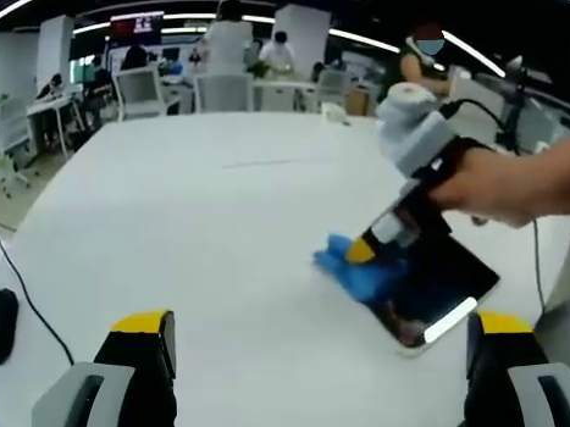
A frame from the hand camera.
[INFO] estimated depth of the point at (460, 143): 7.3 in
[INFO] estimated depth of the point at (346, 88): 116.9 in
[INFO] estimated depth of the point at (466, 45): 140.7 in
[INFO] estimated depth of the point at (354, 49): 186.0 in
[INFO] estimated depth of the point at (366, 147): 31.4 in
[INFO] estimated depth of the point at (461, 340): 8.2 in
